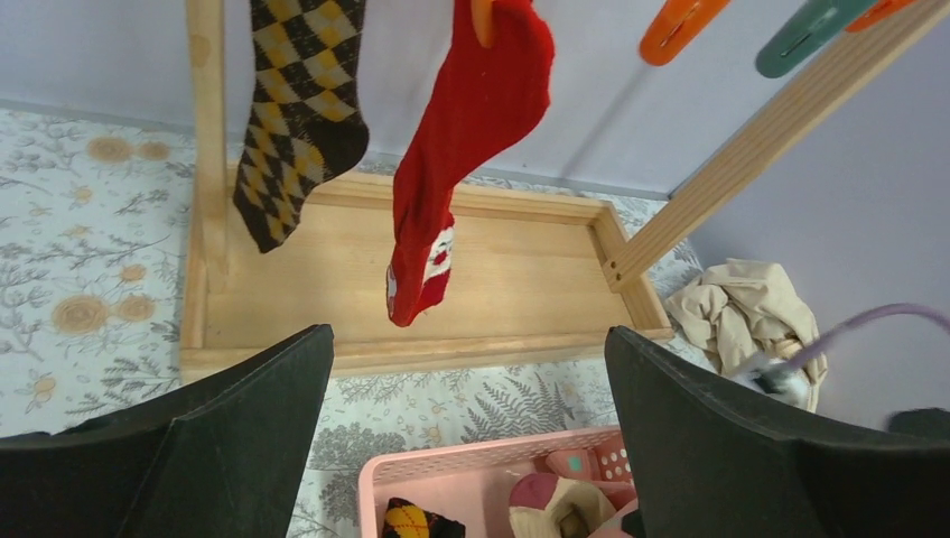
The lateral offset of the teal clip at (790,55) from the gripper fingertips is 12.7 cm right.
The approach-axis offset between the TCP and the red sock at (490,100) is 8.2 cm.
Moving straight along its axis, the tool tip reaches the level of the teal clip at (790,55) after 10.8 cm.
